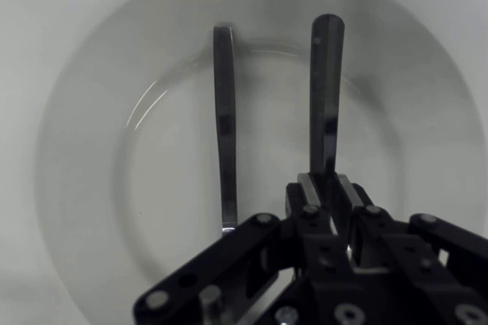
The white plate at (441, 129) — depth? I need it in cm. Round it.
18cm

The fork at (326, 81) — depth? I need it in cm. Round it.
16cm

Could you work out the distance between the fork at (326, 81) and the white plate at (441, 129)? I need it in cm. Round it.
8cm

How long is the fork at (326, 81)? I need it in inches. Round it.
3in

